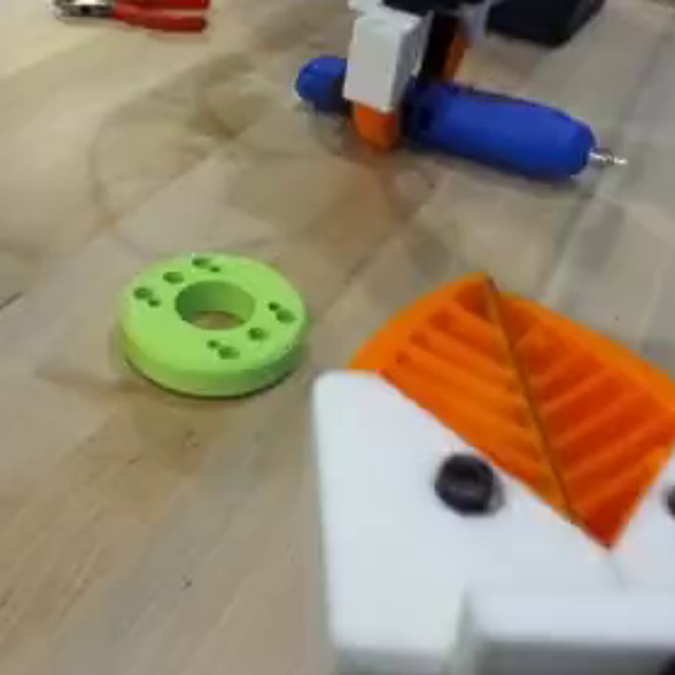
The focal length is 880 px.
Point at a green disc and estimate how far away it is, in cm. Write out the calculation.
Location: (212, 319)
Opposite edges: (119, 315), (302, 335)
Apparent span = sqrt((302 - 119)^2 + (335 - 315)^2) = 184 px
Real span: about 8.6 cm
Distance from the camera = focal length * real span / apparent span = 880 * 8.6 / 184 = 41.1 cm
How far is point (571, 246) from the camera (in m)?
0.522
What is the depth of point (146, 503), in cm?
35.0
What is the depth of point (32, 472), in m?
0.360
